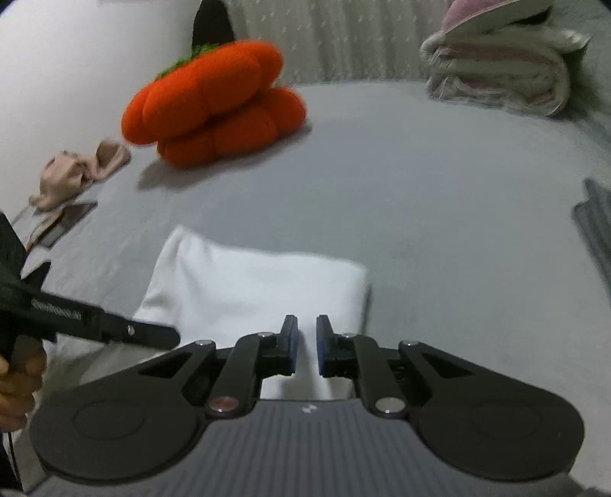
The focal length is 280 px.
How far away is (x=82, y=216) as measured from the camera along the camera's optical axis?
1.631ft

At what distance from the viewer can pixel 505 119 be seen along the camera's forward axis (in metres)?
0.560

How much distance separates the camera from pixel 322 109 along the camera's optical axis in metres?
0.786

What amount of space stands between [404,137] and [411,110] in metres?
0.252

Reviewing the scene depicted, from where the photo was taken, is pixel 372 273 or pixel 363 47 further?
pixel 363 47

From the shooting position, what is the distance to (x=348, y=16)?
175.0 cm

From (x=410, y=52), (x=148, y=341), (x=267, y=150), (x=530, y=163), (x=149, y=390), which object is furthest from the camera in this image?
(x=410, y=52)

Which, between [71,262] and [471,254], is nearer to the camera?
[471,254]

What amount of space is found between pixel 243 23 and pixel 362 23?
1146 millimetres

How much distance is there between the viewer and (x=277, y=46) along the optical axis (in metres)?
2.103

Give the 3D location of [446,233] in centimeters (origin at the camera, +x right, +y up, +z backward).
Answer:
(14.6, 2.1, -27.1)

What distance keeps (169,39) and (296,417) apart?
2.882 metres

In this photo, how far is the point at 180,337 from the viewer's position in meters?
0.177

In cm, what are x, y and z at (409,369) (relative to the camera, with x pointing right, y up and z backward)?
(3.0, -3.4, -7.5)

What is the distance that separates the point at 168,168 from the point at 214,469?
2.279 feet

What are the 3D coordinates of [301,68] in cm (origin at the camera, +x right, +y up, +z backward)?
(-6.2, 168.8, -219.0)

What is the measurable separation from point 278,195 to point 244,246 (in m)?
0.114

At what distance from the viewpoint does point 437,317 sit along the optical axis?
19.9 centimetres

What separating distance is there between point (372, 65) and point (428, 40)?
5.376 feet

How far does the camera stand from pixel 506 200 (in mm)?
294

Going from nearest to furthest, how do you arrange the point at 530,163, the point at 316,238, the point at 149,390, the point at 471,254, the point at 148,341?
the point at 149,390 < the point at 148,341 < the point at 471,254 < the point at 316,238 < the point at 530,163

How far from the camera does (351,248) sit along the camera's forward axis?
278 mm
